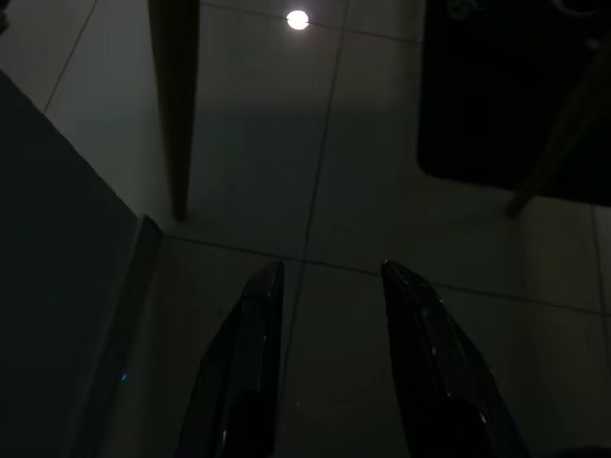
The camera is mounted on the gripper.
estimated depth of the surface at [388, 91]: 87 cm.
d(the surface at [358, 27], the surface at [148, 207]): 65 cm.
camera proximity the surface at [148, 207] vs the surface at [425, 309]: The surface at [425, 309].
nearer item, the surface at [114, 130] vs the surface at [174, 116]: The surface at [174, 116].
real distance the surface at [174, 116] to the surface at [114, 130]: 41 cm.
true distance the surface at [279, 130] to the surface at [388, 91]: 27 cm.
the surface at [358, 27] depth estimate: 92 cm.
